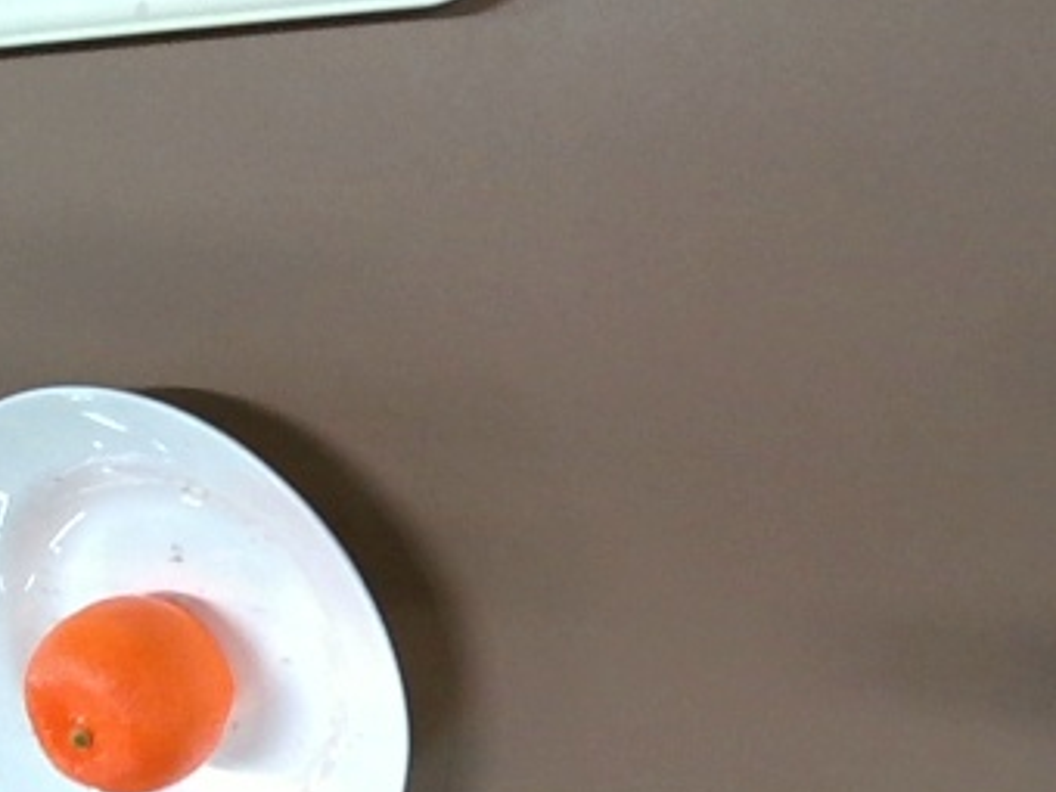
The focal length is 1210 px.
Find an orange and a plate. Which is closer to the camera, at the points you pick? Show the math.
Orange: at (128, 694), depth ≈ 42.1 cm
Plate: at (299, 787), depth ≈ 46.7 cm
Comparison: 42.1 < 46.7
Closer to the camera: orange
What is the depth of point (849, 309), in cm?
35.0
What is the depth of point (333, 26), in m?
0.372
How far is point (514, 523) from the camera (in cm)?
41.2
